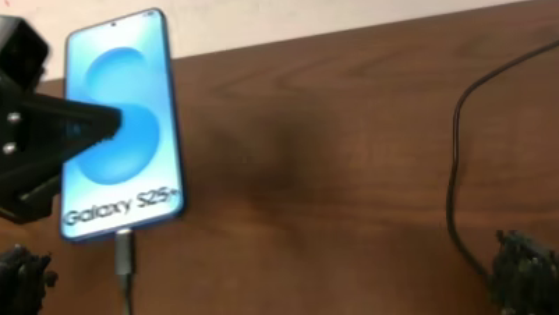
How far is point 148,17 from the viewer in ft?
0.986

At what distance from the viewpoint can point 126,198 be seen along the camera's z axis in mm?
253

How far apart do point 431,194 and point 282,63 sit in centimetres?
31.1

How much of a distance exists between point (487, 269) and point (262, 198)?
228mm

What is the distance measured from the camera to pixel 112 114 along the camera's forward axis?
27.0 cm

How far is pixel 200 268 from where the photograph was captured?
0.468 metres

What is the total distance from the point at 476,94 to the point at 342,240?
0.232 metres

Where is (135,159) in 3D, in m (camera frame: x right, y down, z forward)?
(-0.085, 0.001, 0.262)

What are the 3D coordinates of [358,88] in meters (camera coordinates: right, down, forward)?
(0.100, -0.088, 0.578)

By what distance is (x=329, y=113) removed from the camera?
56.5cm

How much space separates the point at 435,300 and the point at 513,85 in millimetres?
267

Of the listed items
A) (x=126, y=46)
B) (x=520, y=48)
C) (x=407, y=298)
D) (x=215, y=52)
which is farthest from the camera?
(x=215, y=52)

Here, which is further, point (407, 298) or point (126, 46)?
point (407, 298)

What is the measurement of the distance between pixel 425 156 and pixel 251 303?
0.230 metres

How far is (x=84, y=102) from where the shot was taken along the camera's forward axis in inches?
11.15

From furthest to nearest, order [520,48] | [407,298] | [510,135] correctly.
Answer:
1. [520,48]
2. [510,135]
3. [407,298]

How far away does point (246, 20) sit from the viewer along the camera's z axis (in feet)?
2.205

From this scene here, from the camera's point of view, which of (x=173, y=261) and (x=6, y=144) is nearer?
(x=6, y=144)

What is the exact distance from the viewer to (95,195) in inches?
10.09

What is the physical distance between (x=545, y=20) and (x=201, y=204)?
0.476 metres

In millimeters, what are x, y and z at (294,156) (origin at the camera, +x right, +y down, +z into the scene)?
(17, -2, 533)

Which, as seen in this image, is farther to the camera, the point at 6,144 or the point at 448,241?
the point at 448,241

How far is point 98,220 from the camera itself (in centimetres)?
25.0
